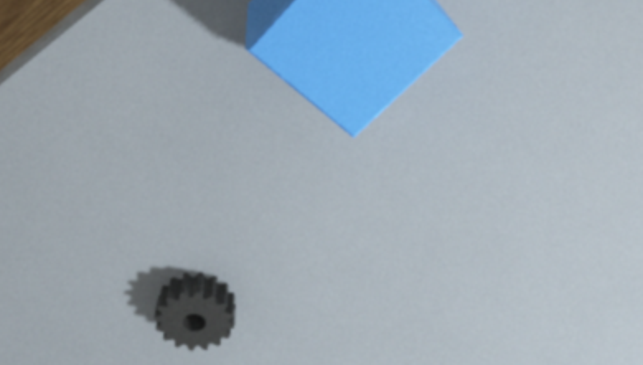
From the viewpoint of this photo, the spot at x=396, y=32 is 8 inches away.
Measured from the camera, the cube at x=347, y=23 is 8 inches away.
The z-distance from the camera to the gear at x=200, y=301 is 12 inches.
